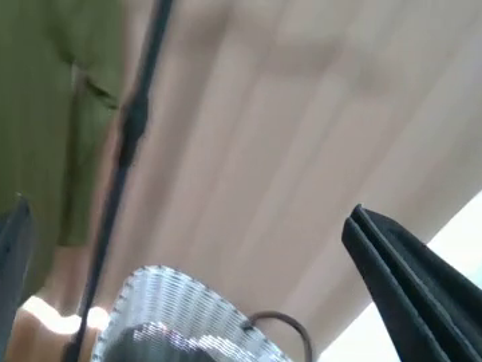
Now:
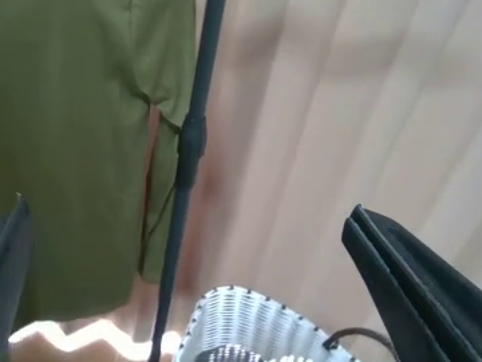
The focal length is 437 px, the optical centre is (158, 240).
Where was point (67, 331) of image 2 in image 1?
out of view
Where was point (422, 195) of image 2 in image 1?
[341, 193]
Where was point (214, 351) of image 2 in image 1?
[139, 328]
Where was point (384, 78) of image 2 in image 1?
[319, 80]
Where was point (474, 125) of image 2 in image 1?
[391, 134]
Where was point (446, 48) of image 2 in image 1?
[375, 60]
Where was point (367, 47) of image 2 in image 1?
[306, 49]
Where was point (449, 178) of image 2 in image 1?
[365, 181]
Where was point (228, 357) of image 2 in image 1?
[151, 334]
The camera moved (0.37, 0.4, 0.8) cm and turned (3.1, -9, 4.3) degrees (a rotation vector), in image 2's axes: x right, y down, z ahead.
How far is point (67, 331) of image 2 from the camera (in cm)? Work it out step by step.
Same point in image 1: out of view, so can't triangulate
Estimated depth ≈ 123.6 cm
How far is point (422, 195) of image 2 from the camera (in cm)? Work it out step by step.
Same point in image 1: (341, 193)
Lens distortion: small
Corrected for the turn = (341, 193) rotated by (-3.1, 9, -4.3) degrees = (423, 197)
Shift in y = 197 − 195 = 2 px, too small to triangulate
Estimated depth ≈ 85.0 cm
